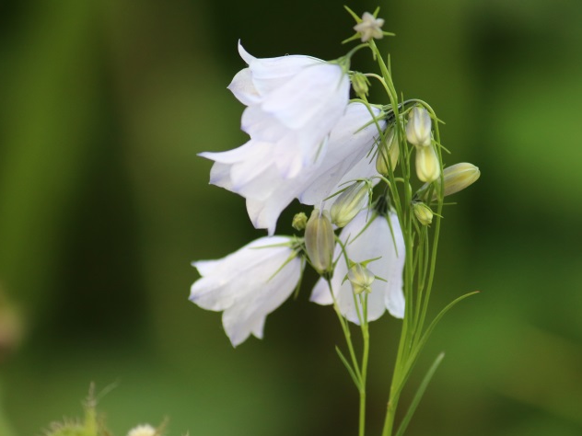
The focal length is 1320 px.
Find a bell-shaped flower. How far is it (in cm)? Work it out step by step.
Location: (312, 179)
Opposite edges: (216, 185), (384, 126)
Size in the image = sqrt((384 - 216)^2 + (185 - 126)^2) = 178 px
Actual size ≈ 2.8 cm
Distance = focal length * actual size / size in the image = 1320 * 2.8 / 178 = 20.8 cm
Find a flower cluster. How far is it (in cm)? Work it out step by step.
Location: (320, 178)
Opposite edges: (261, 336), (366, 13)
Size in the image = sqrt((366 - 261)^2 + (336 - 13)^2) = 340 px
Actual size ≈ 5.4 cm
Distance = focal length * actual size / size in the image = 1320 * 5.4 / 340 = 21.0 cm
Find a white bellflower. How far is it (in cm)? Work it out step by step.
Location: (248, 284)
Opposite edges: (212, 310), (294, 250)
Size in the image = sqrt((294 - 212)^2 + (310 - 250)^2) = 102 px
Actual size ≈ 1.8 cm
Distance = focal length * actual size / size in the image = 1320 * 1.8 / 102 = 23.3 cm
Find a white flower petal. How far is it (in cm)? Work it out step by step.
Location: (381, 268)
Opposite edges: (355, 323), (381, 216)
Size in the image = sqrt((381 - 355)^2 + (323 - 216)^2) = 110 px
Actual size ≈ 1.9 cm
Distance = focal length * actual size / size in the image = 1320 * 1.9 / 110 = 22.8 cm
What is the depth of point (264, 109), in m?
0.200
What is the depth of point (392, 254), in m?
0.227
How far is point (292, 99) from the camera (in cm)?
19.9
